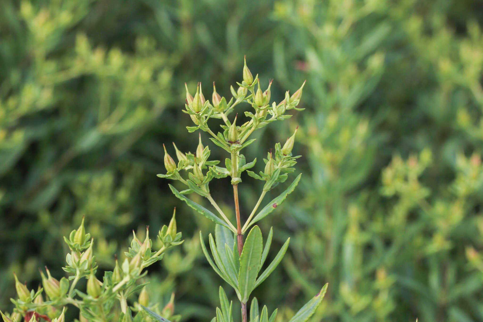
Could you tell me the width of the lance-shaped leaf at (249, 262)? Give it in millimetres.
9 mm
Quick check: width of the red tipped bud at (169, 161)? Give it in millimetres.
4 mm
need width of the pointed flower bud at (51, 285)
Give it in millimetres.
7 mm
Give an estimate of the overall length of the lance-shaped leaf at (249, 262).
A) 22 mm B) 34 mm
B
